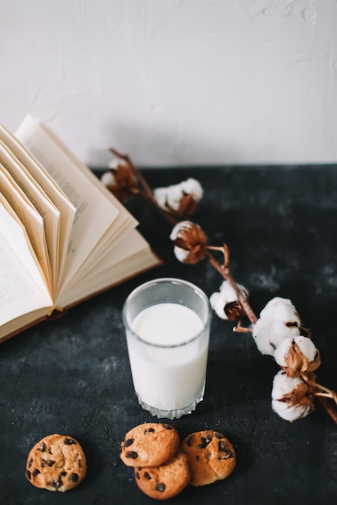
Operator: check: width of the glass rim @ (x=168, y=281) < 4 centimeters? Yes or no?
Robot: No.
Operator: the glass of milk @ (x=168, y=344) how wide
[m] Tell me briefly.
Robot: The span of the glass of milk @ (x=168, y=344) from edge to edge is 0.066 meters.
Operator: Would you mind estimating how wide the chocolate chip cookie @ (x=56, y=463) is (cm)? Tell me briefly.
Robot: A grasp on the chocolate chip cookie @ (x=56, y=463) requires a jaw opening of about 4.9 centimeters.
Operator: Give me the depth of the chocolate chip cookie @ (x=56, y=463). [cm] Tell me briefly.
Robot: The chocolate chip cookie @ (x=56, y=463) lies at roughly 73.5 centimeters from the camera.
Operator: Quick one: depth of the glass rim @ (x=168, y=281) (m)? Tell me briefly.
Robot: Measured from the camera, the glass rim @ (x=168, y=281) is 0.771 meters away.
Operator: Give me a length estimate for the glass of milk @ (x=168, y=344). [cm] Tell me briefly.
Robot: The length of the glass of milk @ (x=168, y=344) is about 11.5 centimeters.
